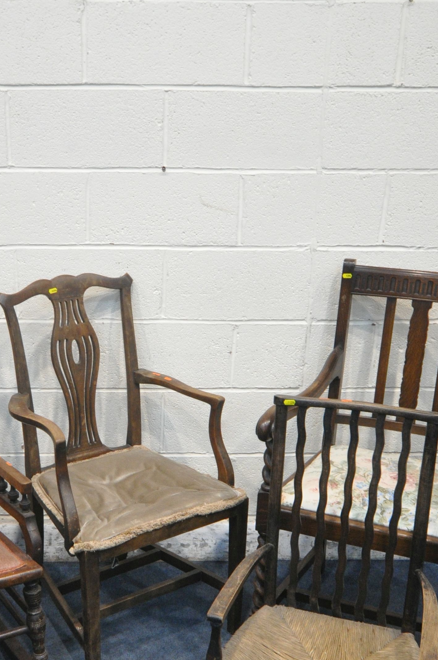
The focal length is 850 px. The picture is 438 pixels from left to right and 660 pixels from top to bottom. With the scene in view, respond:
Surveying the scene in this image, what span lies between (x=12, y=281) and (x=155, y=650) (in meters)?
1.20

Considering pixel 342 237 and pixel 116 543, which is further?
pixel 342 237

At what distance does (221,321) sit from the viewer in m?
2.73

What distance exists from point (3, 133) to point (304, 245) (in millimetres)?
976

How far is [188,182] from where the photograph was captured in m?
2.61

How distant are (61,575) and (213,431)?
2.54 ft

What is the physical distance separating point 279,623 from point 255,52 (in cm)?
159

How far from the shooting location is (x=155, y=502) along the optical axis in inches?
90.1

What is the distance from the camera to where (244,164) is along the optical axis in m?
2.62

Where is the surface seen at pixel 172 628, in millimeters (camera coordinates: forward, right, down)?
(2520, -141, 907)

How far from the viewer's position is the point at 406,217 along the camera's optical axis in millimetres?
2713

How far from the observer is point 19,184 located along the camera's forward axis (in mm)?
2545

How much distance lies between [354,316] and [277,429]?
839mm

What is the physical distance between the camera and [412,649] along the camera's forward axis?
6.43ft

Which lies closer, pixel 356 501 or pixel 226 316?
pixel 356 501

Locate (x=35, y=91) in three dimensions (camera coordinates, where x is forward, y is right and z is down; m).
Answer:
(2.49, -0.54, -0.69)

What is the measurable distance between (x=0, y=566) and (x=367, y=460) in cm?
112

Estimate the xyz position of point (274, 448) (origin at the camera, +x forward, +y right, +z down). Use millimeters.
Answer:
(2062, 132, 289)

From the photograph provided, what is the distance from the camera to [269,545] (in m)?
2.11

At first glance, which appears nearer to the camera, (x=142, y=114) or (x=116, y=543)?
(x=116, y=543)

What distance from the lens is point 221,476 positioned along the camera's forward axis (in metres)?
2.49
